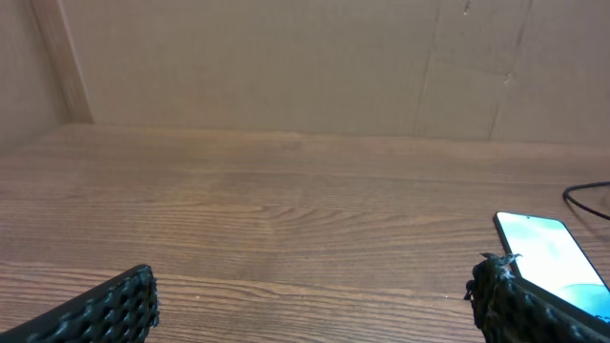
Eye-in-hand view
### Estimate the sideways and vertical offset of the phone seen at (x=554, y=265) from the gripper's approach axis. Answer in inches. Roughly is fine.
10 to the right / 6 down

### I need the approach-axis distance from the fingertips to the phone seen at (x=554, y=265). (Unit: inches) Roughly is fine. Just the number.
7

